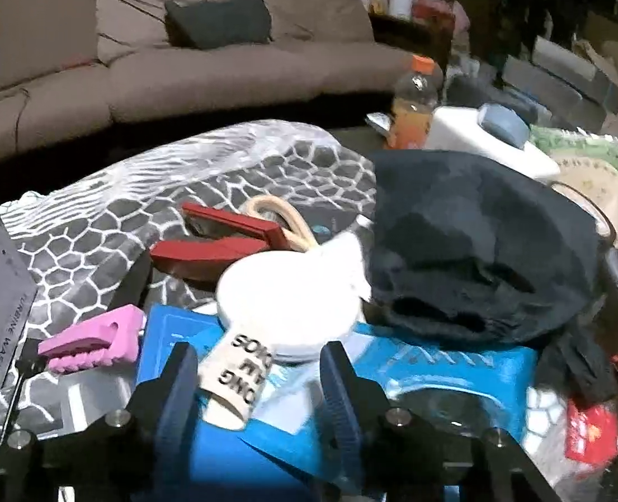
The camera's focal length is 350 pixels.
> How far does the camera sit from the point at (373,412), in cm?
approx. 8.2 cm
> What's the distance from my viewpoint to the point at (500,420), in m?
approx. 0.106 m
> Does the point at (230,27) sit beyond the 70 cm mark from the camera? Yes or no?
yes
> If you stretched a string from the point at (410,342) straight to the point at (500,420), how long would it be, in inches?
approx. 2.5 in
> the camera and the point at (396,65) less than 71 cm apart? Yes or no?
no
